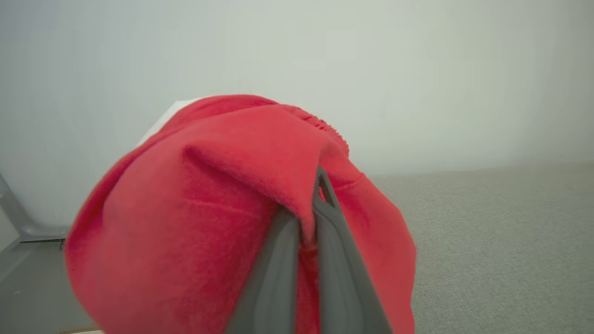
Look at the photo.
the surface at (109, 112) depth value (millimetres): 654
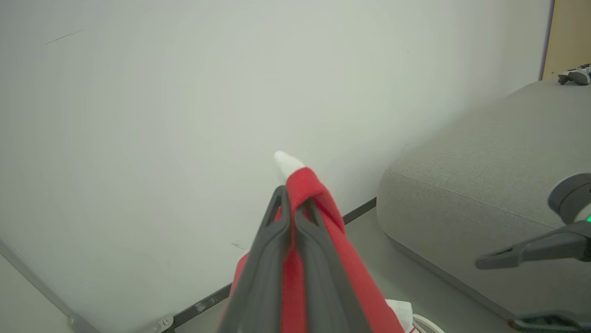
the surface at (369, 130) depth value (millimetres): 915
